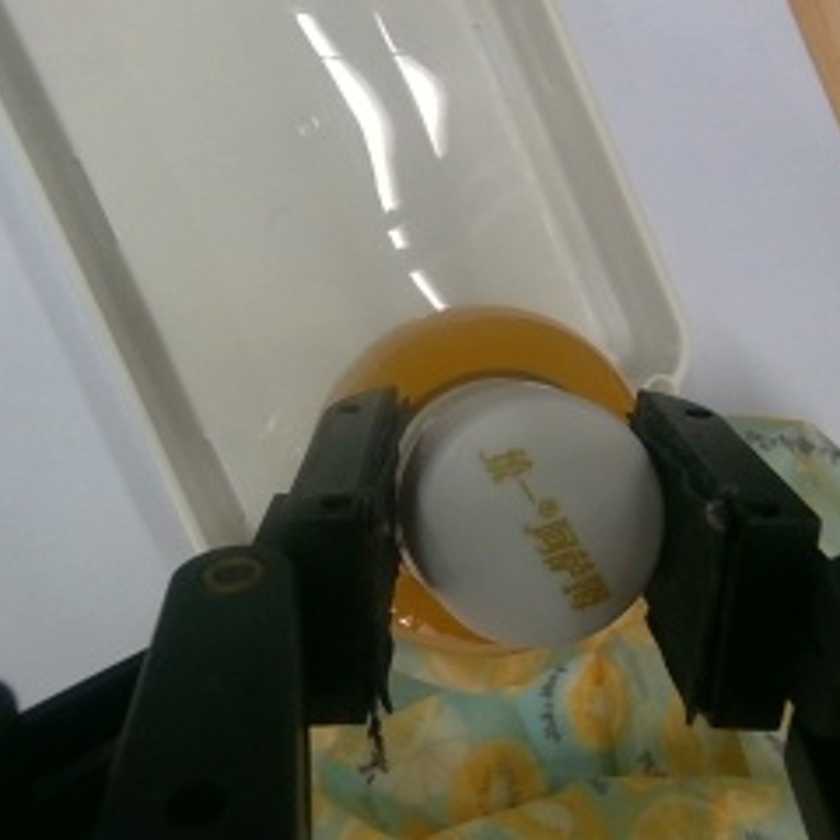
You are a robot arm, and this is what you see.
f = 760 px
(1) What does the white bottle cap measure across in cm?
Solution: I'd estimate 3.0 centimeters.
